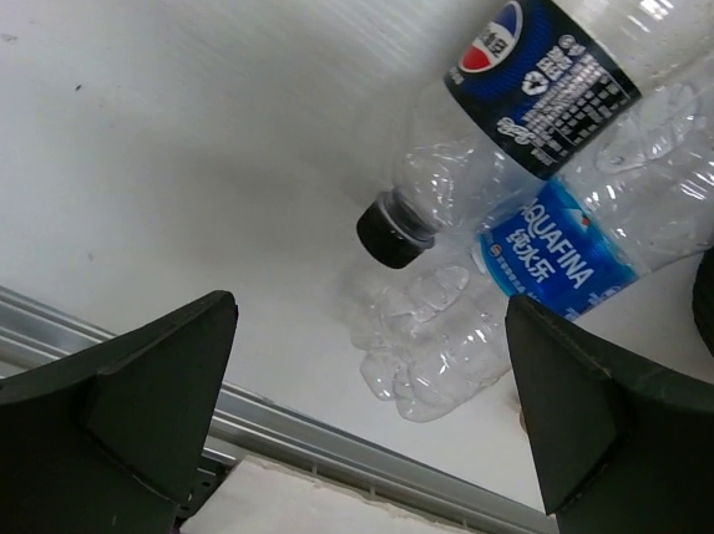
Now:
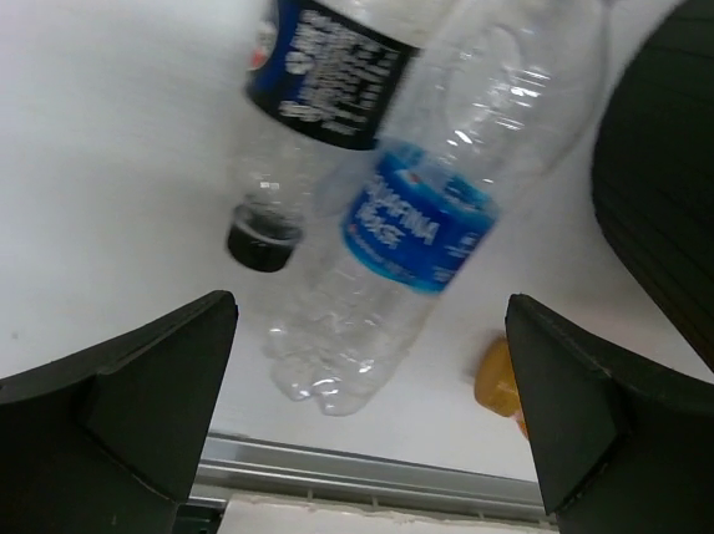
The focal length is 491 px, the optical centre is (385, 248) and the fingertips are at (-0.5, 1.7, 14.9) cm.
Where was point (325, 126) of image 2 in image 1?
[533, 152]
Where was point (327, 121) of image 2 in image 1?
[535, 147]
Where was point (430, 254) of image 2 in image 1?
[572, 296]
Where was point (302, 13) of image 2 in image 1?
[563, 37]
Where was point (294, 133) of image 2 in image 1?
[497, 150]
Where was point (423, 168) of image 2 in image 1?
[588, 212]
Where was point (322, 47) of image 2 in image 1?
[564, 75]
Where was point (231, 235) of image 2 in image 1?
[364, 215]
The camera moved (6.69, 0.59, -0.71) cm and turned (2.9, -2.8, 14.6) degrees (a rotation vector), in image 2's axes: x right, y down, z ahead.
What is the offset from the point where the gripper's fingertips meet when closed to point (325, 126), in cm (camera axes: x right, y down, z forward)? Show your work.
Match in image 1: (533, 152)
Lens distortion: small
Corrected for the turn = (533, 152) rotated by (-2.9, 2.8, -14.6) degrees = (531, 139)
Disparity in x = 531 - 325 = 206 px
Pixels from centre = 531 - 385 = 146 px
Depth = (focal length * move right - pixels from centre * move ahead) / disparity = (491 * 6.69 - 146 * (-0.71)) / 206 = (3284.79 - (-103.66)) / 206 = 3388.45 / 206 = 16.4 cm
Right of the camera = (x - centre x) * depth / focal length = (325 - 385) * 16.4 / 491 = -2.0 cm
Down from the camera = (y - centre y) * depth / focal length = (126 - 248) * 16.4 / 491 = -4.1 cm
Offset = (right, down, depth) - fingertips = (-2.0, -4.1, 16.4) - (-0.5, 1.7, 14.9) = (-1.5, -5.8, 1.5) cm
If I closed now, would that point be between the fingertips? no
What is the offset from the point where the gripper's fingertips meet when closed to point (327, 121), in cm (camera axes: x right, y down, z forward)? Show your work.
Match in image 1: (535, 147)
Lens distortion: small
Corrected for the turn = (535, 147) rotated by (-2.9, 2.8, -14.6) degrees = (532, 134)
Disparity in x = 532 - 327 = 205 px
Pixels from centre = 532 - 385 = 147 px
Depth = (focal length * move right - pixels from centre * move ahead) / disparity = (491 * 6.69 - 147 * (-0.71)) / 205 = (3284.79 - (-104.37)) / 205 = 3389.16 / 205 = 16.5 cm
Right of the camera = (x - centre x) * depth / focal length = (327 - 385) * 16.5 / 491 = -1.9 cm
Down from the camera = (y - centre y) * depth / focal length = (121 - 248) * 16.5 / 491 = -4.3 cm
Offset = (right, down, depth) - fingertips = (-1.9, -4.3, 16.5) - (-0.5, 1.7, 14.9) = (-1.4, -6.0, 1.6) cm
If I closed now, would that point be between the fingertips? no
